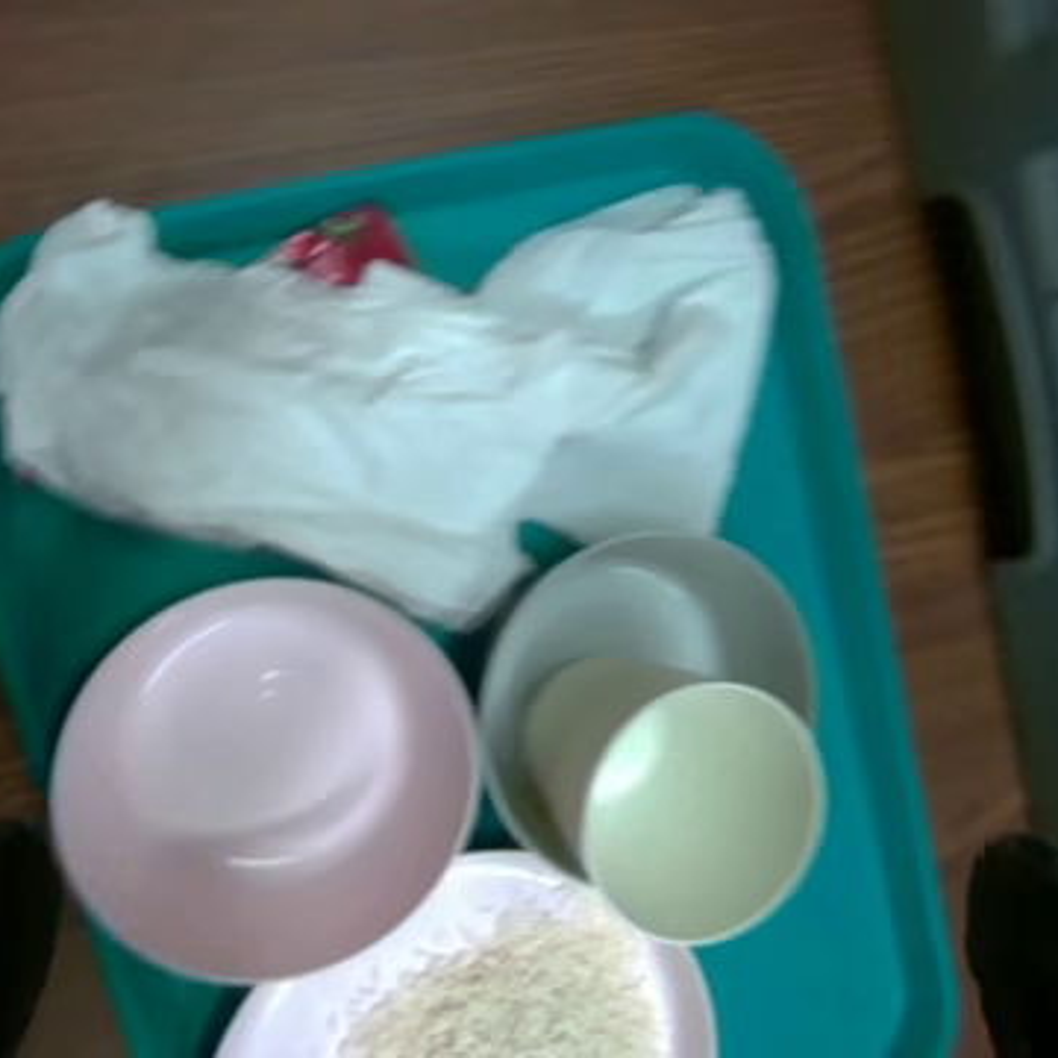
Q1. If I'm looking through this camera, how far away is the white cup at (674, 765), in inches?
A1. 11.6 inches

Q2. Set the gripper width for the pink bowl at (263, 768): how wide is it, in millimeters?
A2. 120 millimeters

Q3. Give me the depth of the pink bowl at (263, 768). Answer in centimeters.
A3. 31.6 centimeters

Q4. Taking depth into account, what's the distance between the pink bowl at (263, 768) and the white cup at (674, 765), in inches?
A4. 5.3 inches

